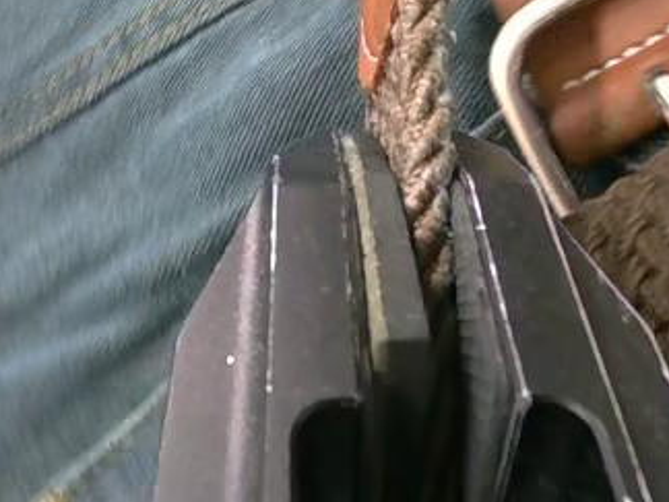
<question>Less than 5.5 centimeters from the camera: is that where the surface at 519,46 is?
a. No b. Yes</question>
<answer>a.</answer>
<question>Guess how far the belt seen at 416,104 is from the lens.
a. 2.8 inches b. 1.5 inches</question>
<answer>a.</answer>
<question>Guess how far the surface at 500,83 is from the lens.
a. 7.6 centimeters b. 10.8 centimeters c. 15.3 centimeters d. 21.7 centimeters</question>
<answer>b.</answer>
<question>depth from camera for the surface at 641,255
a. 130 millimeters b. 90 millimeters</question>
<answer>b.</answer>
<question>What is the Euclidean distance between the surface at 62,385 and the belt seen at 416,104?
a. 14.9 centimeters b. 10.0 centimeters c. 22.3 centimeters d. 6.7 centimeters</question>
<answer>b.</answer>
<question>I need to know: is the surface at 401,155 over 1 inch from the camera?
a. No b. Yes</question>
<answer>b.</answer>
